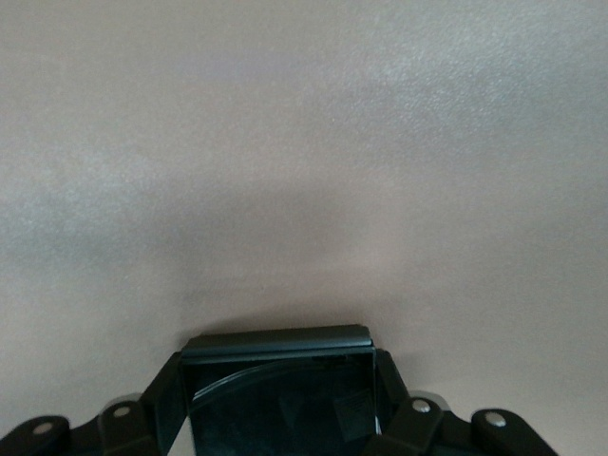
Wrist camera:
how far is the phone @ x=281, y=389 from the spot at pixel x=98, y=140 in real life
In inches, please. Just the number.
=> 4.4
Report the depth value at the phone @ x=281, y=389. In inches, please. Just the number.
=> 5.3
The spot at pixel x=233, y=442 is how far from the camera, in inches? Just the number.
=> 5.3
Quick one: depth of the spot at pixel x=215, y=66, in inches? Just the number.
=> 4.9
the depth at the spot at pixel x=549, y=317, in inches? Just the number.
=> 5.6
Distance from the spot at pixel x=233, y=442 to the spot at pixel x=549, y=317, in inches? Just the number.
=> 5.1
